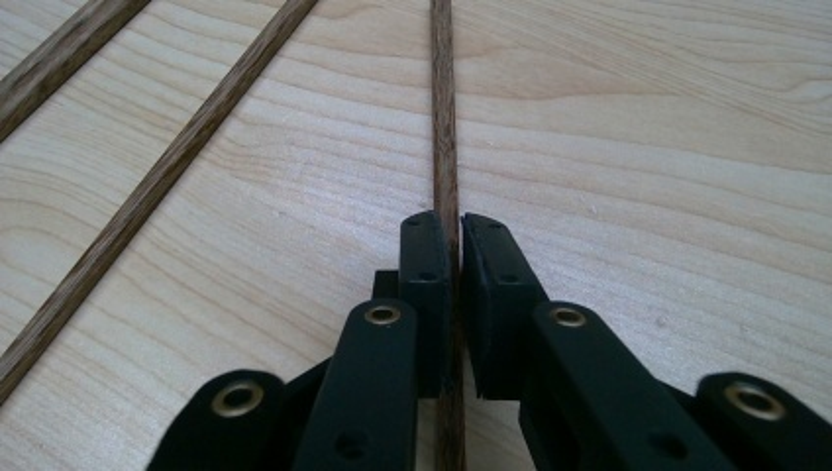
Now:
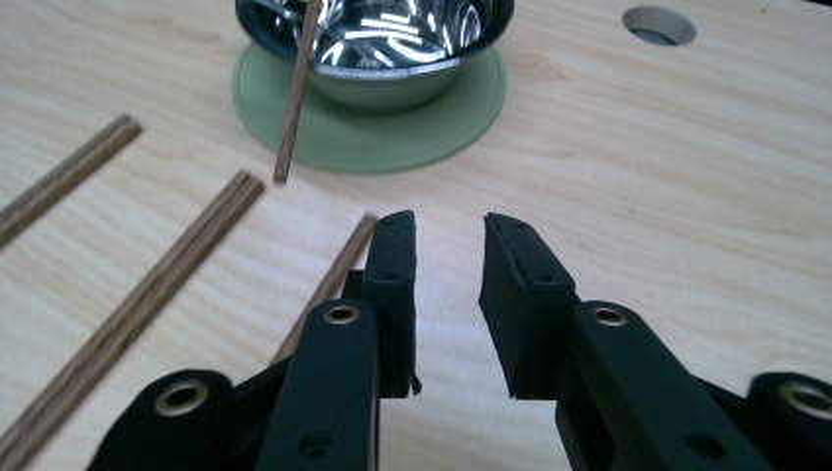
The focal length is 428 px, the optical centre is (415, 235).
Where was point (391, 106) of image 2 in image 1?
out of view
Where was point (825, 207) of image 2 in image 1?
out of view
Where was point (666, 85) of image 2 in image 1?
out of view
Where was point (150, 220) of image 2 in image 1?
out of view
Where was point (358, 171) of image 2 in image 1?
out of view
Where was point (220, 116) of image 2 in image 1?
out of view
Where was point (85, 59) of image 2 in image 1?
out of view
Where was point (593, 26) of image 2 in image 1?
out of view
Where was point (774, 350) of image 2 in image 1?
[807, 74]
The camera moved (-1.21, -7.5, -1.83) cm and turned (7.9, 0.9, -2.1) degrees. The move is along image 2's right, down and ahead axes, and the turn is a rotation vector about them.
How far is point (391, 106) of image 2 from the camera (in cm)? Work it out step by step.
Match in image 1: out of view, so can't triangulate
Estimated depth ~ 22.1 cm
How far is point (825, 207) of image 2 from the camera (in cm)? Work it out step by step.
Match in image 1: out of view, so can't triangulate
Estimated depth ~ 21.0 cm
